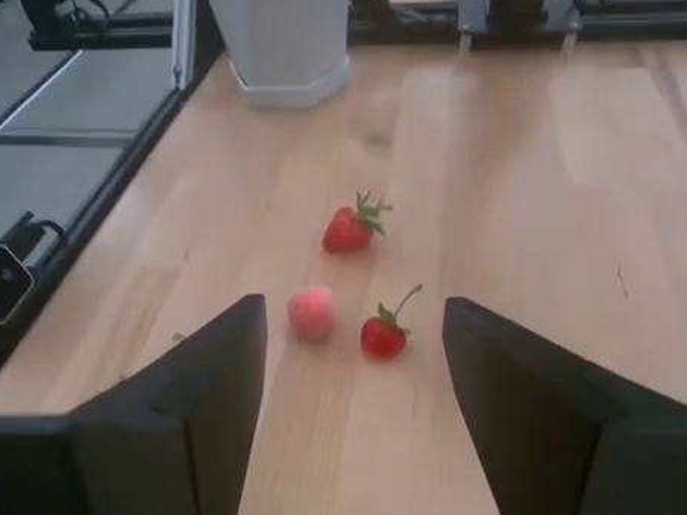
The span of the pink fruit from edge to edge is 3 centimeters.
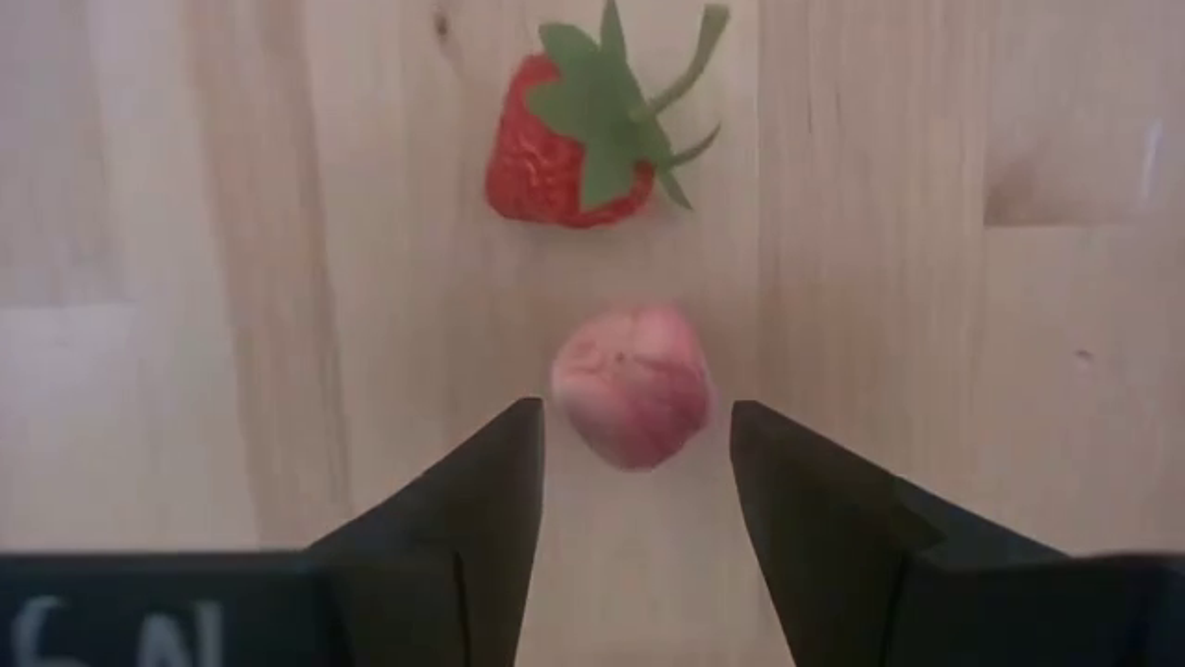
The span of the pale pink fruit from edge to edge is 3 centimeters.
